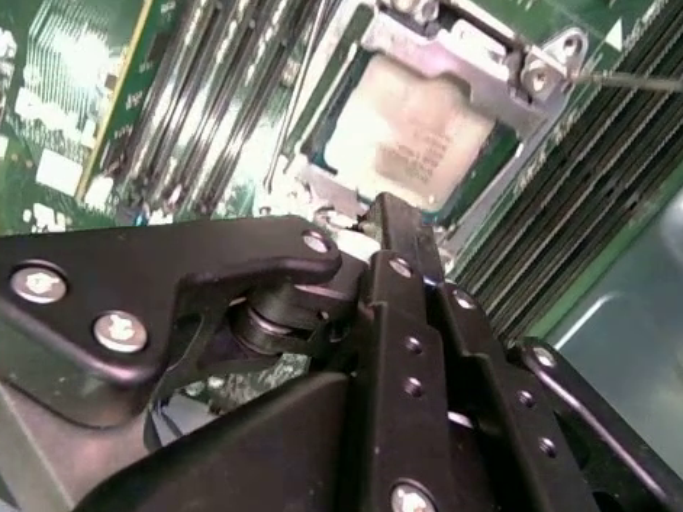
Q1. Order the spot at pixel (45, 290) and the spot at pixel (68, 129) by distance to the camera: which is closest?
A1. The spot at pixel (45, 290)

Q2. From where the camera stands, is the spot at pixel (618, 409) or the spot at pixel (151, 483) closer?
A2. The spot at pixel (151, 483)

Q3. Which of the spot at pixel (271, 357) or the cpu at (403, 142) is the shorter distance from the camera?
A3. The spot at pixel (271, 357)

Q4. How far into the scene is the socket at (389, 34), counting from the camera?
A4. 157 millimetres

